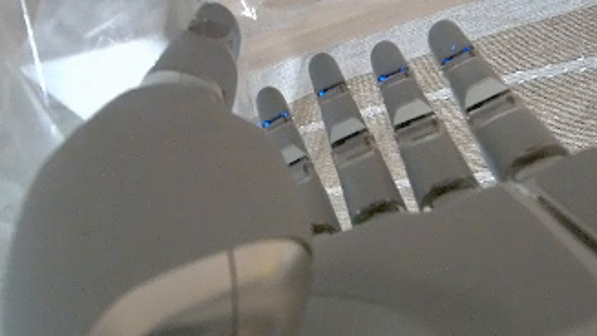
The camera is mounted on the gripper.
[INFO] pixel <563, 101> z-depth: 43 centimetres
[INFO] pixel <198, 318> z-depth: 5 centimetres
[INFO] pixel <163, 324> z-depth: 5 centimetres
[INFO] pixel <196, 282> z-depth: 5 centimetres
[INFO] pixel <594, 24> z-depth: 40 centimetres
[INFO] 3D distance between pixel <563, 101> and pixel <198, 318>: 49 centimetres
